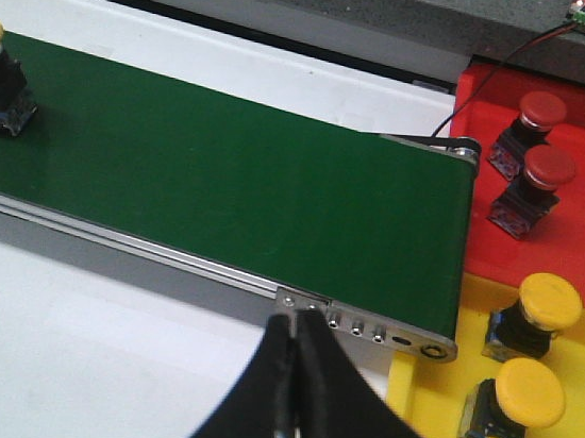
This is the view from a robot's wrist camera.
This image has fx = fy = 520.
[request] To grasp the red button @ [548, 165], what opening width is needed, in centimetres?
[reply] 3.6 centimetres
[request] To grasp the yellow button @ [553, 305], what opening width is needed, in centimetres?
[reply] 3.6 centimetres
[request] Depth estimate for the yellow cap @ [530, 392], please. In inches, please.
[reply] 11.3 inches
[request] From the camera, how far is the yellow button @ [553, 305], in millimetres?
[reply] 321 millimetres
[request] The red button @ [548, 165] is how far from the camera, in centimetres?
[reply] 39.0 centimetres
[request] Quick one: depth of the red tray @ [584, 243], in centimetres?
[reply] 44.5 centimetres
